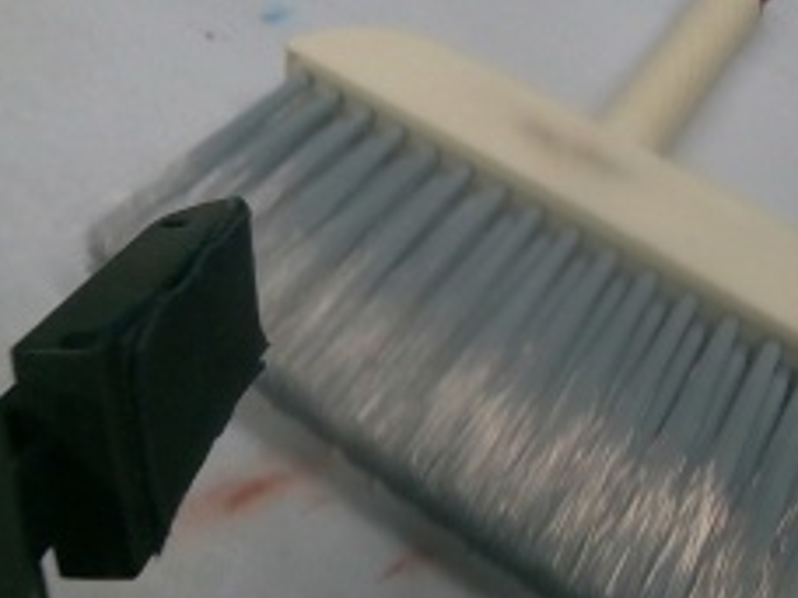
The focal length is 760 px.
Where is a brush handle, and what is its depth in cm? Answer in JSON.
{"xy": [701, 43], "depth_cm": 23.8}
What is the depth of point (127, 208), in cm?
16.0
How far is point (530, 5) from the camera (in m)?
0.27
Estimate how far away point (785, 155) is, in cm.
23.8
